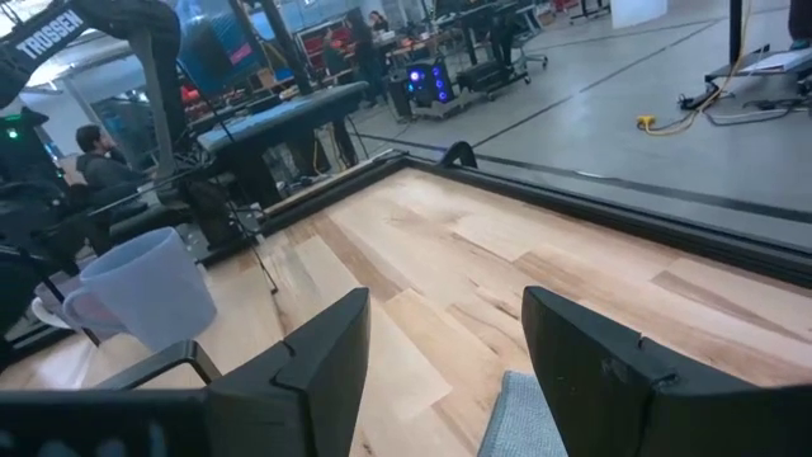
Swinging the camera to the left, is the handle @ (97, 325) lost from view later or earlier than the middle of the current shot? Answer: later
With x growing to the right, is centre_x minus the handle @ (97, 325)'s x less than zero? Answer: no
